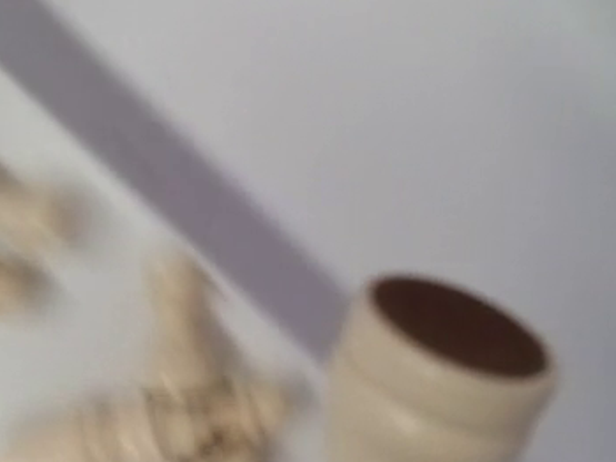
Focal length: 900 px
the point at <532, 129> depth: 198 millimeters
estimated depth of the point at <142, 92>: 184 millimeters
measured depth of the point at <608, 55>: 200 millimeters
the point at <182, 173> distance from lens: 186 millimeters
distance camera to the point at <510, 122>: 197 millimeters
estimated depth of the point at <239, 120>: 188 millimeters
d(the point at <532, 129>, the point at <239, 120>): 65 millimeters
